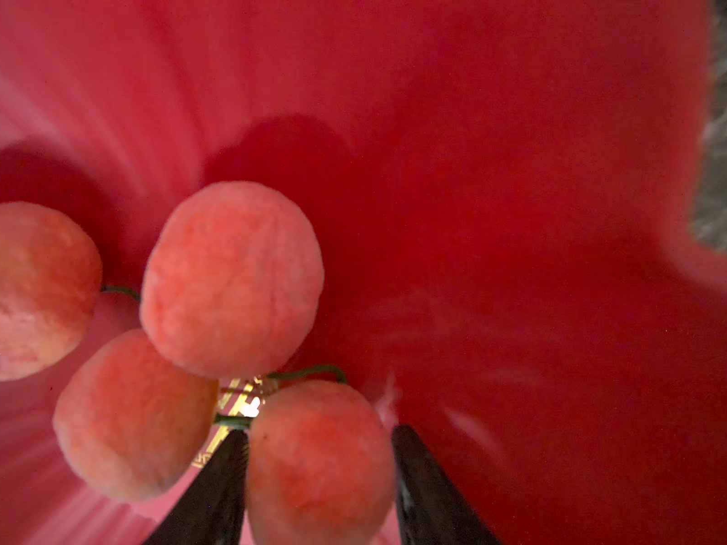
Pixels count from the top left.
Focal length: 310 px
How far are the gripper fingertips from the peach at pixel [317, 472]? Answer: 20 mm
